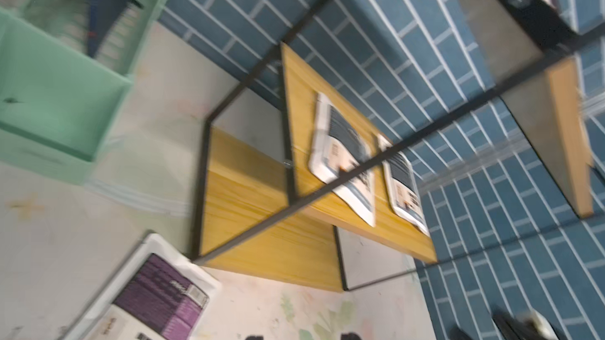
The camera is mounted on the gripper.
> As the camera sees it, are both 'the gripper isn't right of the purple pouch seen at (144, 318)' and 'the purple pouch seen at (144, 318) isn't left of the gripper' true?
no
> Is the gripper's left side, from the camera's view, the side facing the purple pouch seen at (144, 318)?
yes
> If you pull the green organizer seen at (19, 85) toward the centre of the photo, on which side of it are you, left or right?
right
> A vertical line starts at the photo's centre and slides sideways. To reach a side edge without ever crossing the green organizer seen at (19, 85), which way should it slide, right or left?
right
